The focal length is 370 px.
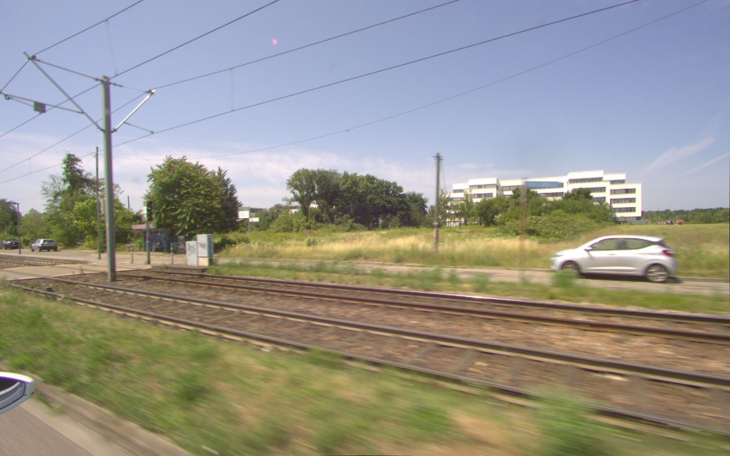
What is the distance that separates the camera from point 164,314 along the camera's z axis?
27.0 ft

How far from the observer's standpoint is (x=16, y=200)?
33.5m

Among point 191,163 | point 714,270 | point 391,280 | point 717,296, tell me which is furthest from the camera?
point 191,163

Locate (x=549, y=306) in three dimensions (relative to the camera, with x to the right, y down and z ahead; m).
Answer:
(4.05, 1.52, 8.20)

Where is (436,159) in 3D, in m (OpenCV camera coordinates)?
(3.95, -4.03, 20.80)

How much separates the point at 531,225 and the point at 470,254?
1616cm

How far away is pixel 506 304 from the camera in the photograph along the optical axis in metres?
8.67

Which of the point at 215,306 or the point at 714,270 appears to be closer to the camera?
the point at 215,306

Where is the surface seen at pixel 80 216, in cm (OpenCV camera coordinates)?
(-3531, -223, 4619)

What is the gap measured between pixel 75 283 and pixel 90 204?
34549mm

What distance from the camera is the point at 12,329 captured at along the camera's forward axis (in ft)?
17.7

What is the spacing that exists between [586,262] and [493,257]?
5.02 m

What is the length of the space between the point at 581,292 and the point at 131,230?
4150 cm

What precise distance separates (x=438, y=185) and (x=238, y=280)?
11842 mm

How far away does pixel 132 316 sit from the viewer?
26.6 ft

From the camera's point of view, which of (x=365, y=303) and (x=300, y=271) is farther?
(x=300, y=271)

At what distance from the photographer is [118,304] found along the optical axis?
8.49 meters

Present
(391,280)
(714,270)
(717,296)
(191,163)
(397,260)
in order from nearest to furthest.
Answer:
(717,296)
(391,280)
(714,270)
(397,260)
(191,163)

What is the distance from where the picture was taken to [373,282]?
39.1ft

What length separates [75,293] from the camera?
1154cm

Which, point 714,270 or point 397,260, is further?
point 397,260

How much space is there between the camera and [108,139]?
1387 centimetres

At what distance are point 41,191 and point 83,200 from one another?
41345 millimetres
